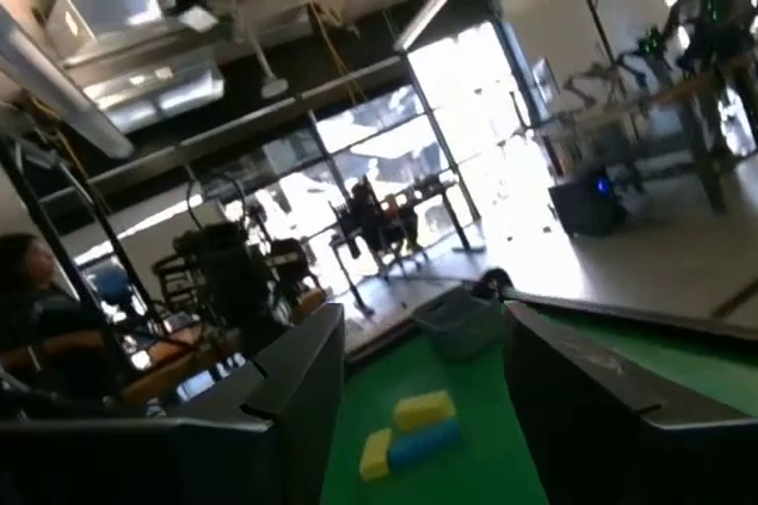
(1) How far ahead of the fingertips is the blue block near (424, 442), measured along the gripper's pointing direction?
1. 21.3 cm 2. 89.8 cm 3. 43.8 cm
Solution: 1.
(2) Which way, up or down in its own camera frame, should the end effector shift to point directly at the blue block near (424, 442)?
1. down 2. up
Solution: 1.
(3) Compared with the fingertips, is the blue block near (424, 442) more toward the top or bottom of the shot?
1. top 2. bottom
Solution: 2.
